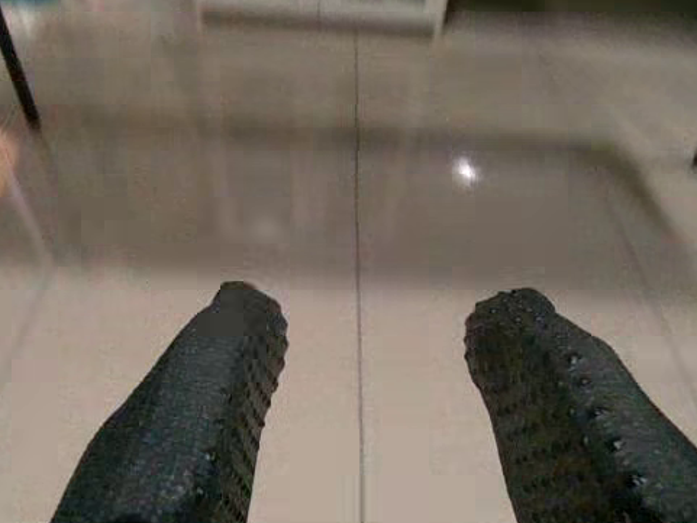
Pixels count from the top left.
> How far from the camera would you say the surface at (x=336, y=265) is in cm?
104.3 cm
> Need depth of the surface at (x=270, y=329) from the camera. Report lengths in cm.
8.8 cm
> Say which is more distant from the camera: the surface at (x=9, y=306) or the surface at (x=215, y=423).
the surface at (x=9, y=306)
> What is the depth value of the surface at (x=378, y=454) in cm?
82.5 cm
